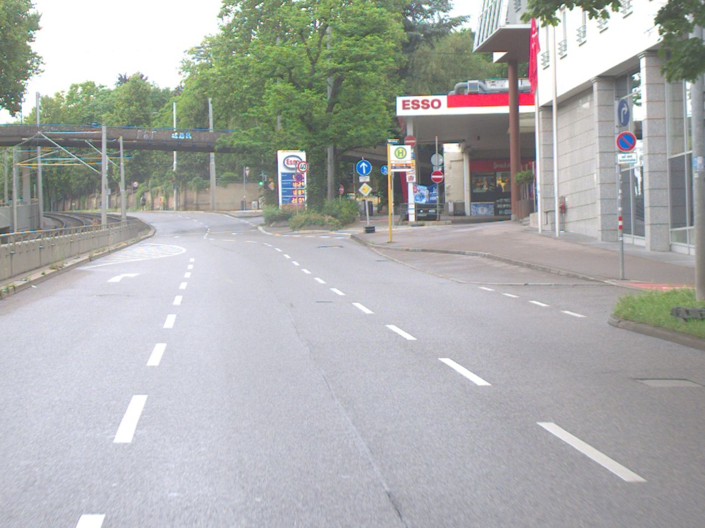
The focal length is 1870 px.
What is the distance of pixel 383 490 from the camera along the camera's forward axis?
1010 centimetres

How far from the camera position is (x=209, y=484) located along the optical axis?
10.2 metres

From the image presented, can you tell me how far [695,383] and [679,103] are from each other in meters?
34.8

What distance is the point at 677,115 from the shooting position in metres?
50.3

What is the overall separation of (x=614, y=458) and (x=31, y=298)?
63.4ft

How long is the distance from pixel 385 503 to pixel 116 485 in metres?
1.53

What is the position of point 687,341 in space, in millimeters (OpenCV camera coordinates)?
(3750, 865, 21125)

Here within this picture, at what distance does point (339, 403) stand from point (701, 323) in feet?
28.3

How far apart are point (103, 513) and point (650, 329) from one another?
15.2 metres

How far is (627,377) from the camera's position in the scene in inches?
671

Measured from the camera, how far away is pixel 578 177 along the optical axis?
65.4 meters

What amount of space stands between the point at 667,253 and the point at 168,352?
27471mm

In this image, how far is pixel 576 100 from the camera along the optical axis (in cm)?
6567

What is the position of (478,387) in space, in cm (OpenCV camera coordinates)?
(107, 104, 1586)

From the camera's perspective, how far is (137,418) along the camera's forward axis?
43.6ft

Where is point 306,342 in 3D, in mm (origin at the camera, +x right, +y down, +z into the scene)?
(-504, 862, 20549)

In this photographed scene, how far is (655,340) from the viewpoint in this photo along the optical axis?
70.3ft

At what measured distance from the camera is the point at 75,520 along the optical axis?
9.09 meters

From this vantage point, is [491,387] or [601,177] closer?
[491,387]
